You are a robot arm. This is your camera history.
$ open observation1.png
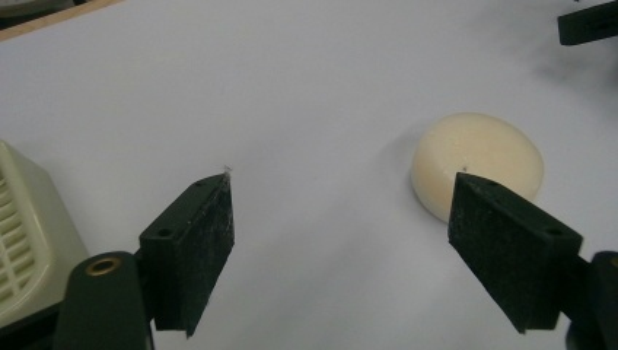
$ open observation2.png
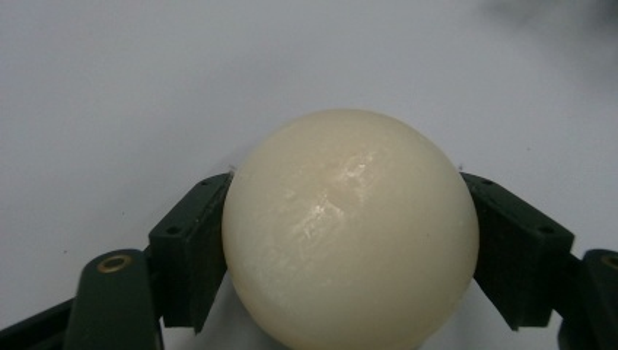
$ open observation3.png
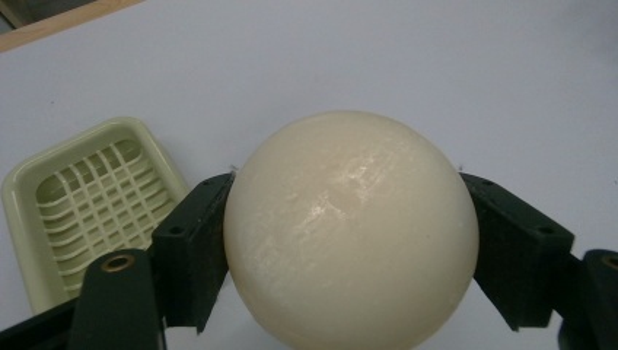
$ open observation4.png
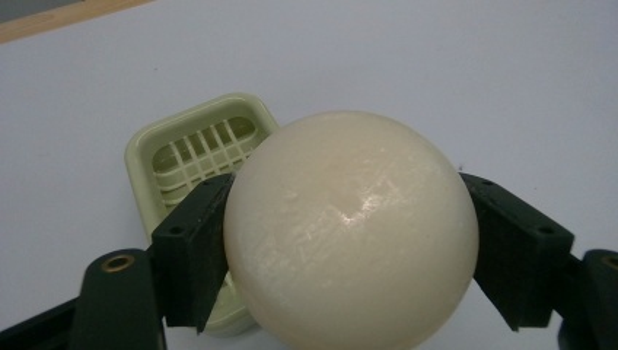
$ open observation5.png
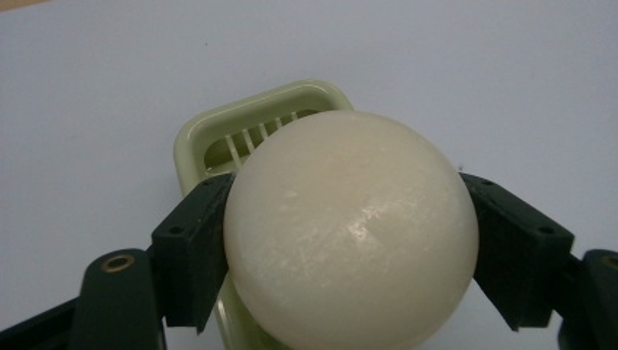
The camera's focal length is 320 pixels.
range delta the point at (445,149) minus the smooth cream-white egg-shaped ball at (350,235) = 11 cm
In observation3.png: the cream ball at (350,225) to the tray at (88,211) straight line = 18 cm
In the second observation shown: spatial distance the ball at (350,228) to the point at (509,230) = 4 cm
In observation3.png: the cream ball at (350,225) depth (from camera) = 7 cm
